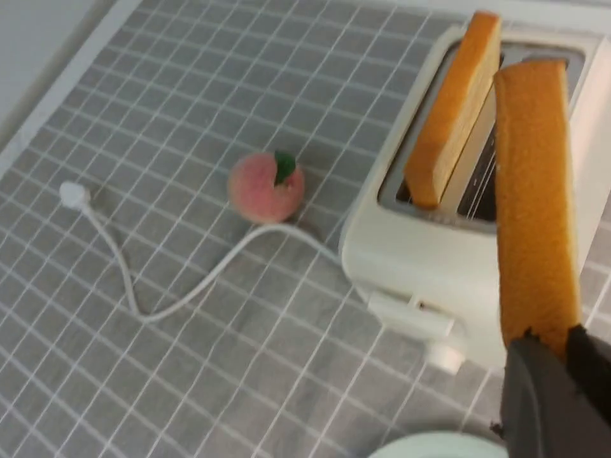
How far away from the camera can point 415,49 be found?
65.0 centimetres

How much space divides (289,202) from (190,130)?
9.28 inches

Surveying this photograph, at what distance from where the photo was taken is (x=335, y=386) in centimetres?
50.0

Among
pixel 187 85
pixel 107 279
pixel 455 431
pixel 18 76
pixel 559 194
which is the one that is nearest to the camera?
pixel 559 194

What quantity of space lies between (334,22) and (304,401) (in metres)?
0.468

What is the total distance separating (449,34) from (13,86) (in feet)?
2.747

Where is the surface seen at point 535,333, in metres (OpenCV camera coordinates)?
(0.042, 0.019, 0.105)

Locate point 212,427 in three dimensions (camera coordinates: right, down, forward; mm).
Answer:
(-85, 182, 532)

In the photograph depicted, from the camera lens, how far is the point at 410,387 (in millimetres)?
473

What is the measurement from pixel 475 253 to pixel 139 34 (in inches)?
29.06

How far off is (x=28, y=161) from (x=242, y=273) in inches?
17.53

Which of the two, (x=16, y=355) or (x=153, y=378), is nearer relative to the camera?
(x=153, y=378)

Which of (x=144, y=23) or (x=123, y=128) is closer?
(x=123, y=128)

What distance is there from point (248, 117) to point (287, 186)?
17.7 centimetres

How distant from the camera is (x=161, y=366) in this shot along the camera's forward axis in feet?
1.931

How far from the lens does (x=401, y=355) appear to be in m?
0.489

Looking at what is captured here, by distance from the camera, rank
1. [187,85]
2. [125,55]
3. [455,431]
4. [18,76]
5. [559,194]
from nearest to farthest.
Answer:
[559,194]
[455,431]
[187,85]
[125,55]
[18,76]

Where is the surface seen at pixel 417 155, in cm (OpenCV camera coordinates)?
(6.3, -4.1, 32.1)

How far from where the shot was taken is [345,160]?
2.021 feet

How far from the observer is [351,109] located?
64.7 centimetres

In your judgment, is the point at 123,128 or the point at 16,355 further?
the point at 123,128

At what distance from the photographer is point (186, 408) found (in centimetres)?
55.3

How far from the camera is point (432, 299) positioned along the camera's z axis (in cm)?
34.2
